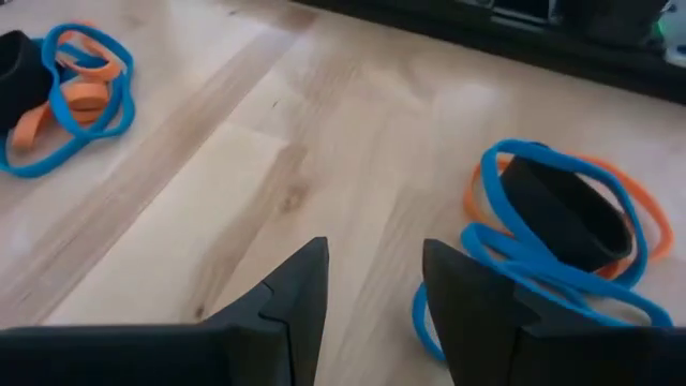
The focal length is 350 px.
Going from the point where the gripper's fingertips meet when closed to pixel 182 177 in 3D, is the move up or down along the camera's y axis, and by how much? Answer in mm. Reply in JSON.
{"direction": "up", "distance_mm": 26}

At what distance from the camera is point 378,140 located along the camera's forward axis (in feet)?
0.566

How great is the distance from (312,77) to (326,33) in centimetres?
4.9

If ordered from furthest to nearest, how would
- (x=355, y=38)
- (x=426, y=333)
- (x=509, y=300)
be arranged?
1. (x=355, y=38)
2. (x=426, y=333)
3. (x=509, y=300)

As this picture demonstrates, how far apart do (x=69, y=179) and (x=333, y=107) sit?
4.92 inches

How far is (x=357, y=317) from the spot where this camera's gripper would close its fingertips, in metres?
0.028

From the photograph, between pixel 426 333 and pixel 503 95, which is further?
pixel 503 95

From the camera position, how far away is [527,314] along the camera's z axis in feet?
0.205

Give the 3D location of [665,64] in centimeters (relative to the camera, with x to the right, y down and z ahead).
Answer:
(18.6, -7.6, 20.0)

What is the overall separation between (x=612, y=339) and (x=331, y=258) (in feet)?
0.327

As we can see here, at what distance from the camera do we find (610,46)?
20.4 cm

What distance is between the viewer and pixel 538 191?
0.434 ft

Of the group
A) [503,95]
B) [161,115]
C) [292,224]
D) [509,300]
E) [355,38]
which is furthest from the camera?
[355,38]

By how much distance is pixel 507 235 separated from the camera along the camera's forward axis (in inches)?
5.35

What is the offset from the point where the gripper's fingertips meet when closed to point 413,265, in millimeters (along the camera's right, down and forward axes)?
(16, 9, 25)

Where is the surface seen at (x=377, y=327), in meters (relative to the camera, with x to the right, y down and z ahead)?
(0.011, 0.046, 0.119)

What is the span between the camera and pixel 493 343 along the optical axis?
6.6cm

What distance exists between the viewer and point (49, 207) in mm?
139

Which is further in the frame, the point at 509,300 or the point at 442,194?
the point at 442,194

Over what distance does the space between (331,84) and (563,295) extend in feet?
0.493

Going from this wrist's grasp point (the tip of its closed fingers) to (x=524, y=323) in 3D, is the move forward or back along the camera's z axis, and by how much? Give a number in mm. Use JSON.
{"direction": "back", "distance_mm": 49}

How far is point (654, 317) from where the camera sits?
122 mm

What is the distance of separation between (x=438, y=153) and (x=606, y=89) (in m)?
0.129

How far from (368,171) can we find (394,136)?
0.089 feet

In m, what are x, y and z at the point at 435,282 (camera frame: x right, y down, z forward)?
(0.025, 0.024, 0.094)

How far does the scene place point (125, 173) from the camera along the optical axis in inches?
5.96

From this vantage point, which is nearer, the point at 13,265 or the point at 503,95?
the point at 13,265
